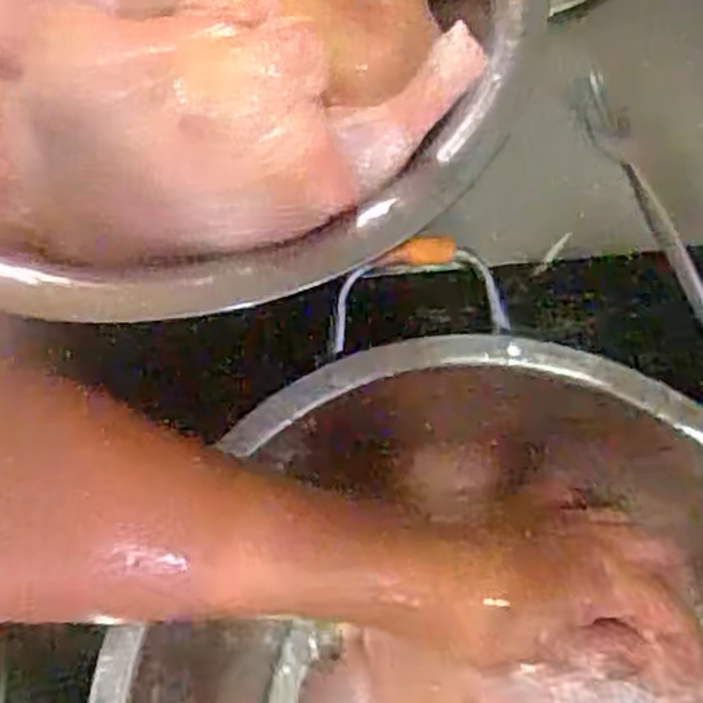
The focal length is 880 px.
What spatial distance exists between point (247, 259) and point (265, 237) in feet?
0.037

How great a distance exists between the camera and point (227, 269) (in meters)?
0.329

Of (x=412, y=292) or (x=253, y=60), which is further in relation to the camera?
(x=412, y=292)

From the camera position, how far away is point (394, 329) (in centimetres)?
48.1

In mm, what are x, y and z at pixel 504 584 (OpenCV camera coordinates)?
(63, 95, 403)

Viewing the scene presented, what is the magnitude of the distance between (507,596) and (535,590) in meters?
0.013

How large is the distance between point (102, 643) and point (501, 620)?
0.172 metres

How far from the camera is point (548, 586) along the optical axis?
407 millimetres

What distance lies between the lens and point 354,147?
0.348m

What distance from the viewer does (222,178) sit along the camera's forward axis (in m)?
0.305

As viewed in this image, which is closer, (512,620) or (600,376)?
(512,620)

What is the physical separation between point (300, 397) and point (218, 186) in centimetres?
17.4

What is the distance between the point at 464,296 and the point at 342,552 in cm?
16.6

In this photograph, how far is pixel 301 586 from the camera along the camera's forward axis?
1.222ft

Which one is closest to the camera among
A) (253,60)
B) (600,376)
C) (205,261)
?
(253,60)

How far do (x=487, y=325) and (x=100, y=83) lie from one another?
0.255 m

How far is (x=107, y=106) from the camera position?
0.312 m

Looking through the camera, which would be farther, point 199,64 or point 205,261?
point 205,261

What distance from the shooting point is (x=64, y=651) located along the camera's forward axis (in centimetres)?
40.1

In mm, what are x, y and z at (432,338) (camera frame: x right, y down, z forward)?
(42, -9, 482)

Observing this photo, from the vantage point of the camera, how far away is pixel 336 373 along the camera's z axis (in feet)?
1.543

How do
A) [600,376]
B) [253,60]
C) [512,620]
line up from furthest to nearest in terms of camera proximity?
[600,376]
[512,620]
[253,60]

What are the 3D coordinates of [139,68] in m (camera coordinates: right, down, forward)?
(-0.078, -0.103, 0.305)
